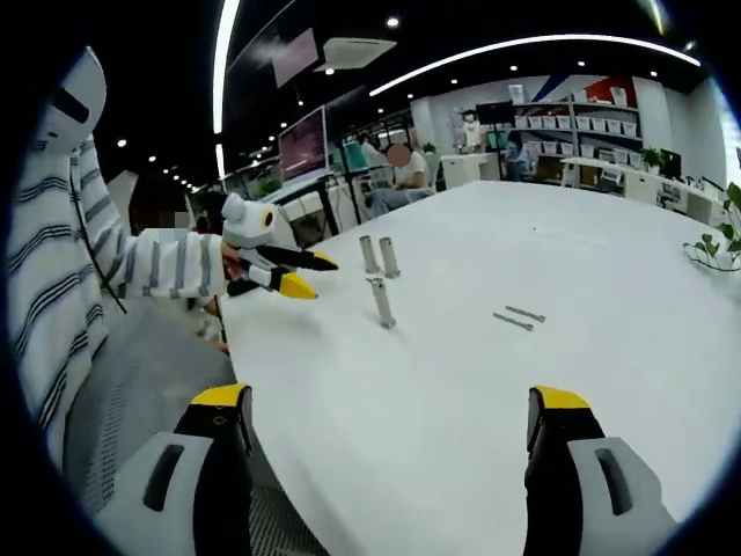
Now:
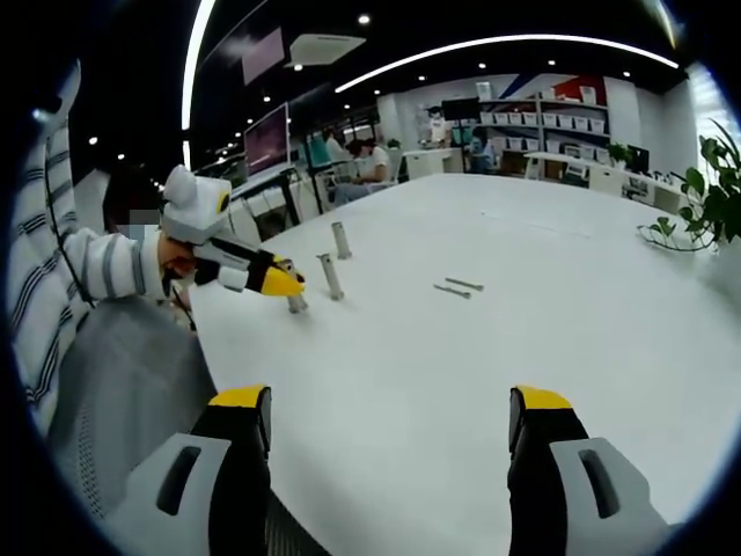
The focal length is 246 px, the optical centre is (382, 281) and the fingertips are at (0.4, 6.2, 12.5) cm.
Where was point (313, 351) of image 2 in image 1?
[360, 376]
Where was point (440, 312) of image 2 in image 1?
[500, 345]
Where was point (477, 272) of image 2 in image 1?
[530, 296]
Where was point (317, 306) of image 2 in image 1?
[366, 332]
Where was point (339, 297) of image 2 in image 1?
[390, 324]
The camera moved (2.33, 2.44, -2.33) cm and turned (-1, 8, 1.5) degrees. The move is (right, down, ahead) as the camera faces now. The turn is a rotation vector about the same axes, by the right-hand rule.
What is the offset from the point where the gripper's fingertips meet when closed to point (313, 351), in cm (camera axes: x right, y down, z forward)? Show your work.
In image 1: (360, 376)
Lens distortion: too large to triangulate
Estimated depth ≈ 24.7 cm
Right of the camera ≈ -7.4 cm
Down from the camera ≈ 7.4 cm
Offset = (right, down, depth) − fingertips = (-7.4, 7.4, 24.7) − (0.4, 6.2, 12.5) = (-7.8, 1.2, 12.2) cm
Would the fingertips close on that exact spot? no
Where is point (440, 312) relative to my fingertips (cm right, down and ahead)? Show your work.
In image 1: (500, 345)
Lens distortion: too large to triangulate
Estimated depth ≈ 26.8 cm
Right of the camera = (x − centre x) × depth / focal length = (440 − 382) × 26.8 / 246 = 6.3 cm
Down from the camera = (y − centre y) × depth / focal length = (312 − 281) × 26.8 / 246 = 3.4 cm
Offset = (right, down, depth) − fingertips = (6.3, 3.4, 26.8) − (0.4, 6.2, 12.5) = (5.9, -2.8, 14.3) cm
Would the fingertips close on that exact spot? no
